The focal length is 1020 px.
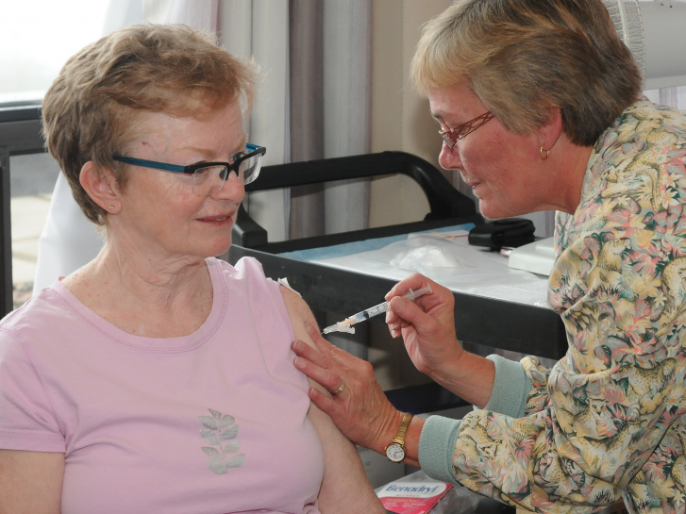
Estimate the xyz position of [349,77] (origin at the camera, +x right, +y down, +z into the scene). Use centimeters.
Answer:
(2, -48, 274)

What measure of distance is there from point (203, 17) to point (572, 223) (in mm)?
1309

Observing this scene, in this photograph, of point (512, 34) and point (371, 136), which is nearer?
point (512, 34)

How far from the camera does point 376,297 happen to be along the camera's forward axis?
6.40ft

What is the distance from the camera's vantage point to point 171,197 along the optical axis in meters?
1.40

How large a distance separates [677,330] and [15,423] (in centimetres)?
83

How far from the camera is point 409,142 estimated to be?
2.86m

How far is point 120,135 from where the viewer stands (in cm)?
138

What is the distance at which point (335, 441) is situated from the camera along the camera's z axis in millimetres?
1517

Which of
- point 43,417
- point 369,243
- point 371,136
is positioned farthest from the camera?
point 371,136

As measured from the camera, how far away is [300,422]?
1.45 m

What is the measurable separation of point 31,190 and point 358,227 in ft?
2.82

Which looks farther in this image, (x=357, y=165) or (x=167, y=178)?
(x=357, y=165)

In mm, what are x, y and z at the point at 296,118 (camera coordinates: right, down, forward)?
(-121, -364, 2705)

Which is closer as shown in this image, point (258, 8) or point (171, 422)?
point (171, 422)

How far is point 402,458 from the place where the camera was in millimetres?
1502

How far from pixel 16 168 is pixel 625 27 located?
1.56m

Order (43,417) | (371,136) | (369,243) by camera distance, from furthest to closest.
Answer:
(371,136) → (369,243) → (43,417)

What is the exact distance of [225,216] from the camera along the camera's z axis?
4.73ft

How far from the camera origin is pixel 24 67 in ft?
8.41

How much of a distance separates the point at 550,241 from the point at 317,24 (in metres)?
0.99

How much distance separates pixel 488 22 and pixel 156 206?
524 mm

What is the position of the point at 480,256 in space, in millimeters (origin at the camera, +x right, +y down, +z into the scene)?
(298, -2, 2206)
